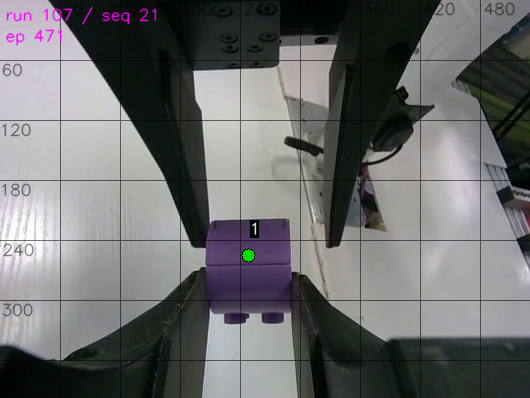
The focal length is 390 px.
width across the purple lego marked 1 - 31 mm
